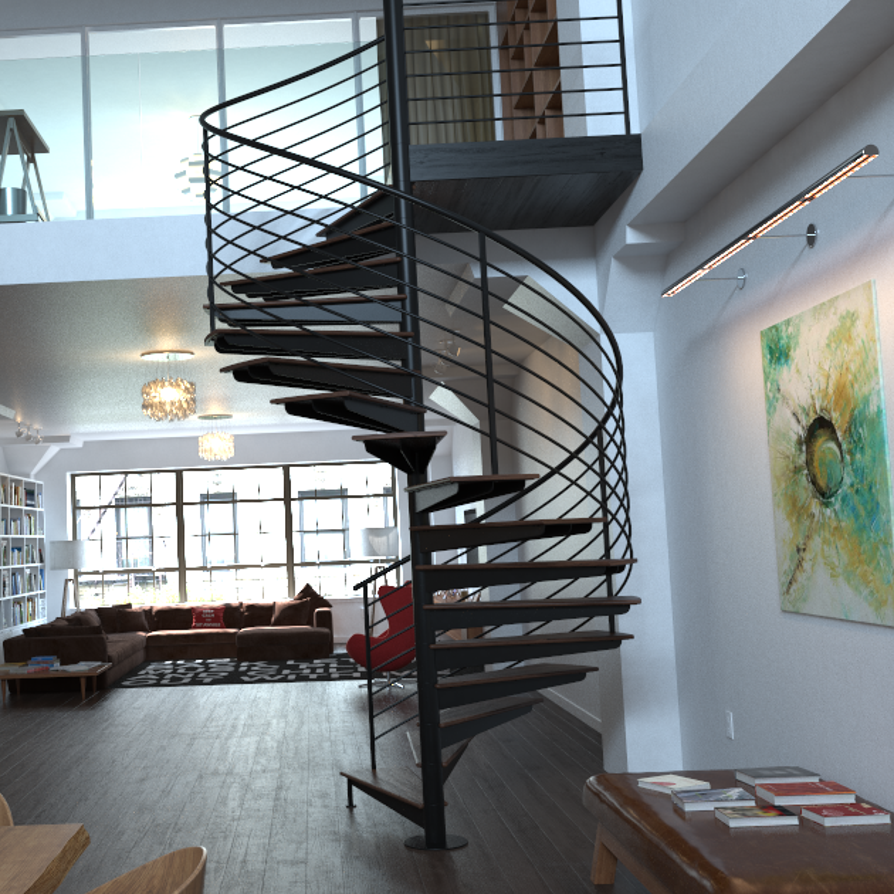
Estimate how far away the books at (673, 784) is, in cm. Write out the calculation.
Edge pixels: (637, 783), (708, 784)
True span ≈ 27.2 cm
Span in the image = √((708 − 637)² + (784 − 783)²) = 71 px
Focal length ≈ 1260 px
Depth = focal length × true span / span in the image = 1260 × 27.2 / 71 = 482.7 cm
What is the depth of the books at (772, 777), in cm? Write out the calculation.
Edge pixels: (736, 779), (816, 772)
True span ≈ 30.7 cm
Span in the image = √((816 − 736)² + (779 − 772)²) = 80 px
Depth = focal length × true span / span in the image = 1260 × 30.7 / 80 = 483.5 cm
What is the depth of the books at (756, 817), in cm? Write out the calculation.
Edge pixels: (715, 817), (798, 817)
True span ≈ 27.6 cm
Span in the image = 798 − 715 = 83 px
Depth = focal length × true span / span in the image = 1260 × 27.6 / 83 = 419.0 cm
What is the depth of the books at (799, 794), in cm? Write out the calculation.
Edge pixels: (754, 795), (854, 791)
True span ≈ 35.7 cm
Span in the image = √((854 − 754)² + (795 − 791)²) = 100 px
Depth = focal length × true span / span in the image = 1260 × 35.7 / 100 = 449.8 cm
